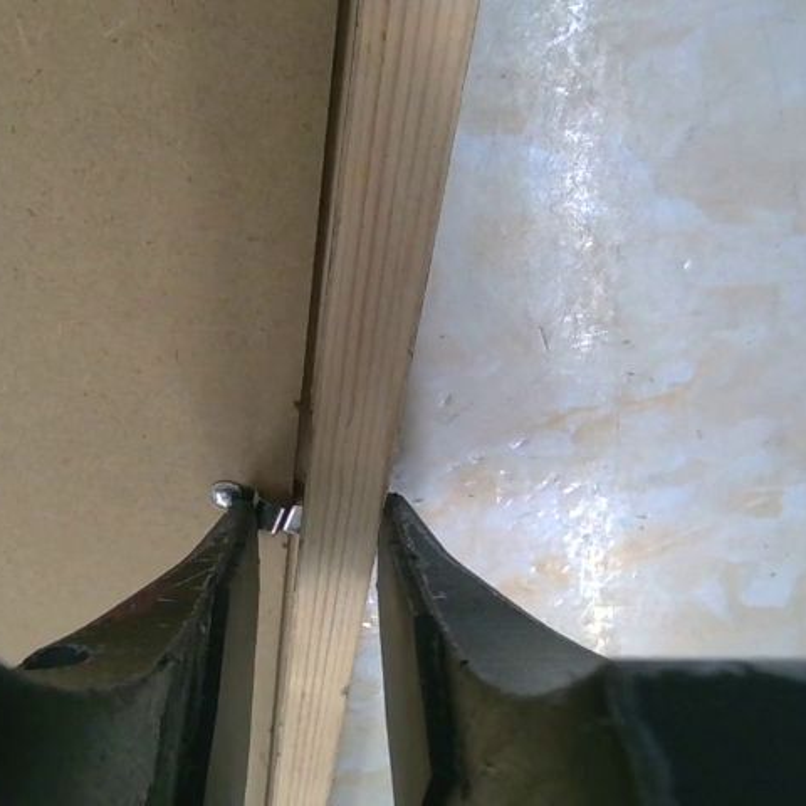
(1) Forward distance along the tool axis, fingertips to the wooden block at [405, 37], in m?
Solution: Close to 0.028 m.
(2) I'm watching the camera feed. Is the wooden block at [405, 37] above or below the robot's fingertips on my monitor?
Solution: The wooden block at [405, 37] appears above the robot's fingertips in the image.
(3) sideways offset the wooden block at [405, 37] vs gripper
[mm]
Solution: About 14 mm right.
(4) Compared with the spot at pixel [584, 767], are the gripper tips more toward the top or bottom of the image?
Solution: The gripper tips are closer to the top edge than the spot at pixel [584, 767].
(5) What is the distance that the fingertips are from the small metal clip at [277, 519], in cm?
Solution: It measures 1.6 cm.
